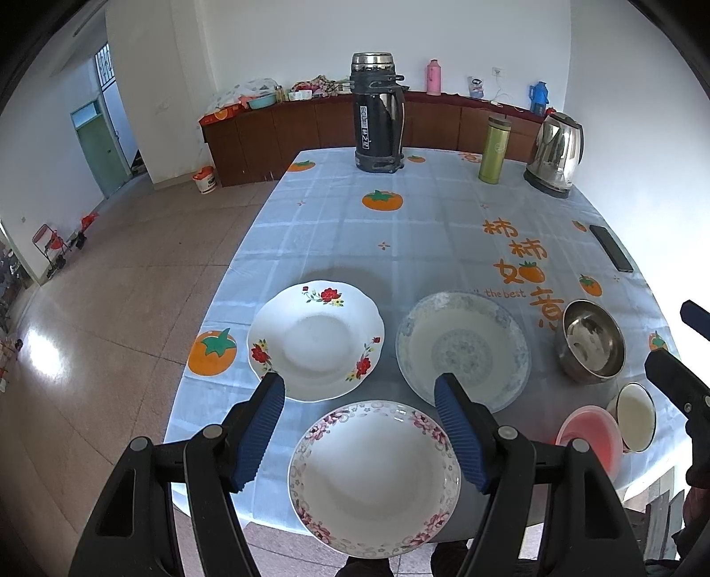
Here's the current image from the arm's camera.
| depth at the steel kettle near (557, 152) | 521 millimeters. |
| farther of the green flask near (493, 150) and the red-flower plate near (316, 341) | The green flask. |
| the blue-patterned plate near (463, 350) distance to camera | 334 millimeters. |
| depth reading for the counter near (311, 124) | 1984 millimeters. |
